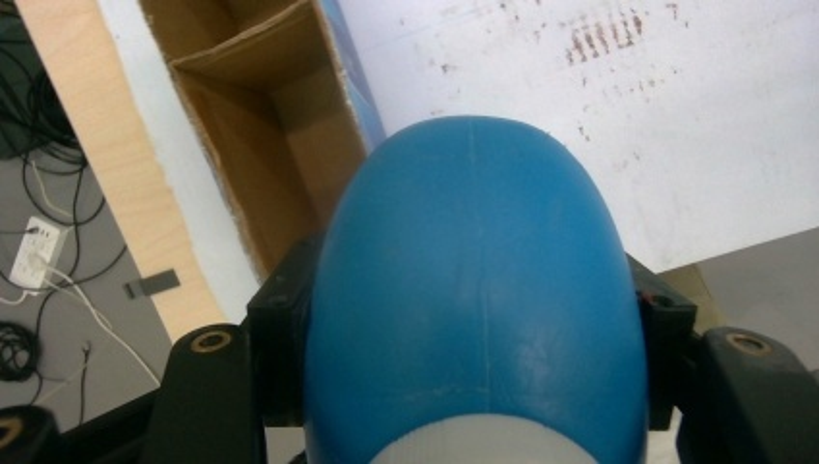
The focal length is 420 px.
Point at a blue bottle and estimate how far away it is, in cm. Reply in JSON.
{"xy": [474, 290], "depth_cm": 6.6}
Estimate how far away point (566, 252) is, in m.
0.072
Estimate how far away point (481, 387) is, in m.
0.060
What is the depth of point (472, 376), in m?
0.061
